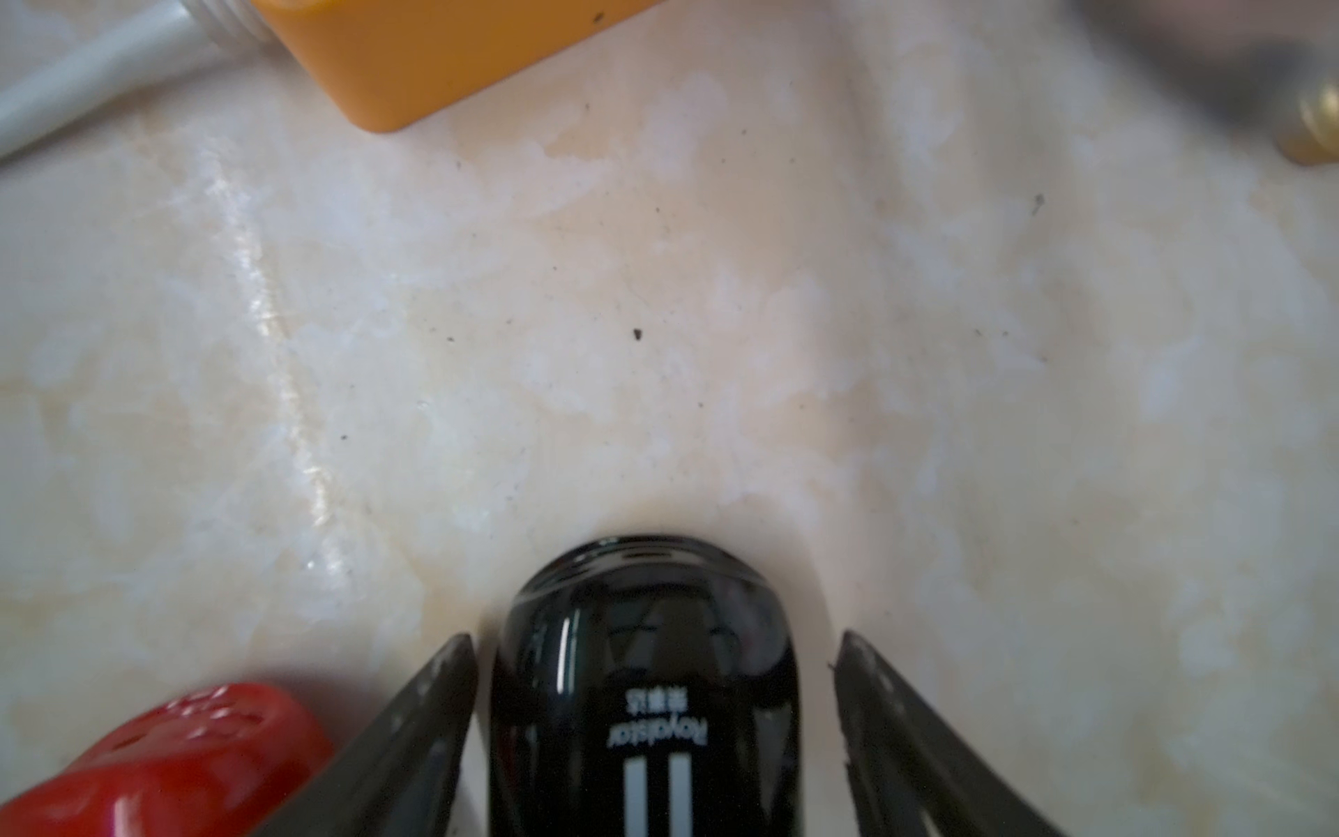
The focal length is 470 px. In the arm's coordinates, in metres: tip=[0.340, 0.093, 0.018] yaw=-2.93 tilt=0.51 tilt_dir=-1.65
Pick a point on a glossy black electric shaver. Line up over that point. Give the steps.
Glossy black electric shaver: at (644, 695)
Spot straight below the gripper: (656, 668)
Error right in the image ≈ -0.006 m
Error up in the image ≈ 0.006 m, ignoring height (the point only appears below the landing spot because of the viewpoint)
Image right, in the arm's axes = (cos(yaw), sin(yaw)) = (cos(-2.93), sin(-2.93)) = (-0.978, -0.210)
Image up, in the arm's axes = (-sin(yaw), cos(yaw)) = (0.210, -0.978)
Move = error right · image right + error up · image up = -0.006 · (-0.978, -0.210) + 0.006 · (0.210, -0.978) = (0.007, -0.005) m
Target = tip + move = (0.340, 0.093) + (0.007, -0.005) = (0.347, 0.088) m
Distance to move = √(0.007² + (-0.005)²) = 0.009 m
Lined up to begin with (within 0.02 m)? 0.009 < 0.02, so yes
